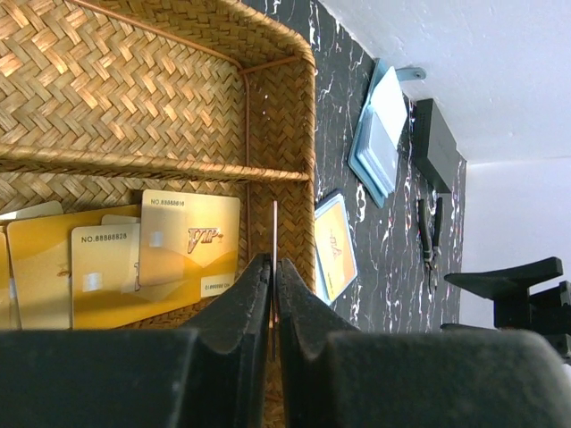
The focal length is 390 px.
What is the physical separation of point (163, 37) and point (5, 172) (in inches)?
4.65

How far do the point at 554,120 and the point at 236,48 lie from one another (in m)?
0.616

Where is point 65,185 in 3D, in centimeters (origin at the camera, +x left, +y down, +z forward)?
(10.8, -1.4, 18.6)

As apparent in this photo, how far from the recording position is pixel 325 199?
383 mm

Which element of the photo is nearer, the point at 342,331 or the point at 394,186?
the point at 342,331

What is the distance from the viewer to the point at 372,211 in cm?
48.1

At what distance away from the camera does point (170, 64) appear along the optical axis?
0.768ft

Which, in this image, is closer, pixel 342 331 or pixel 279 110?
pixel 342 331

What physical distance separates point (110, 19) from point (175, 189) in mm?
99

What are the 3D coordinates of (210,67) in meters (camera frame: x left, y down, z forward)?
(0.051, -0.099, 0.260)

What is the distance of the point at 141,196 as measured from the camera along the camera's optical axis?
0.690 feet

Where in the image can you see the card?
(274,228)

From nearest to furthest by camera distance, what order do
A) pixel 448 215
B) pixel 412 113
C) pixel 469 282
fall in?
1. pixel 469 282
2. pixel 412 113
3. pixel 448 215

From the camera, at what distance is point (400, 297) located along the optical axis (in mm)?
566

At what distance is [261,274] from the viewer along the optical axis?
0.118 metres

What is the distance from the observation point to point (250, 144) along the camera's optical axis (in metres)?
0.288

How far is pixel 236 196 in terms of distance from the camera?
0.282 metres

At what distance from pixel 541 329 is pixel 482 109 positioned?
35.9 centimetres
